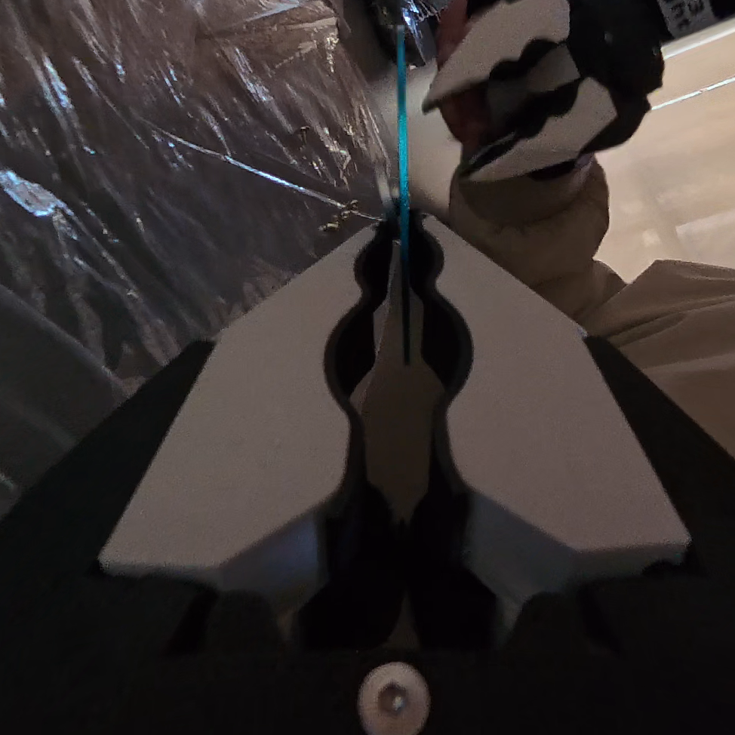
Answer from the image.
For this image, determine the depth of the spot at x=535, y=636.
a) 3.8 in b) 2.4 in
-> b)
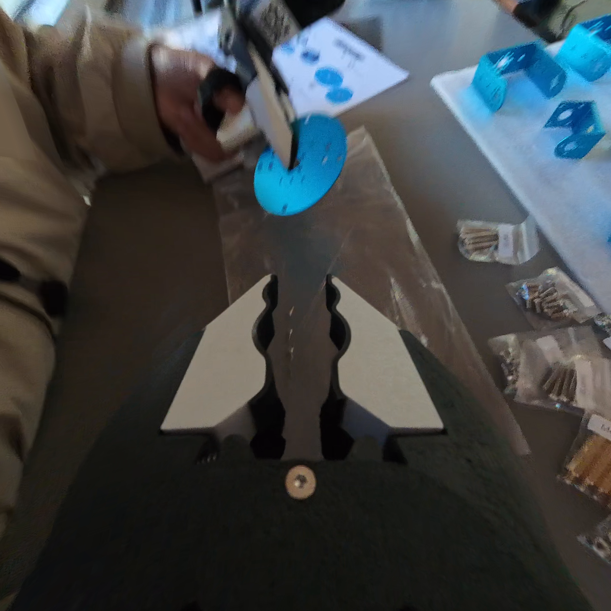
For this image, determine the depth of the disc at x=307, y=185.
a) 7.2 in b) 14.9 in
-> a)
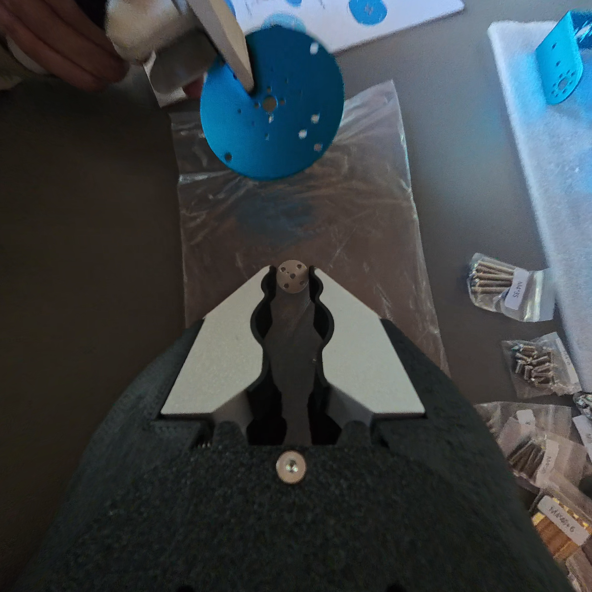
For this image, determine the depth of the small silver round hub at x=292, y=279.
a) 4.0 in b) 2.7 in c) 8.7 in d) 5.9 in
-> d)
